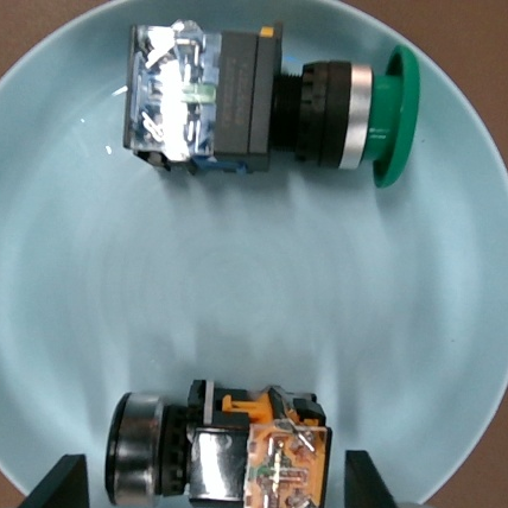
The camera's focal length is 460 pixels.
Question: tool tip to the light blue plate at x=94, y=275, in tool frame
(A) 0.043 metres to the right, then 0.067 metres down, then 0.001 metres forward
(B) 0.043 metres to the left, then 0.067 metres up, then 0.001 metres forward
(C) 0.043 metres to the right, then 0.067 metres up, then 0.001 metres forward
(D) 0.043 metres to the left, then 0.067 metres down, then 0.001 metres forward
Answer: (B) 0.043 metres to the left, then 0.067 metres up, then 0.001 metres forward

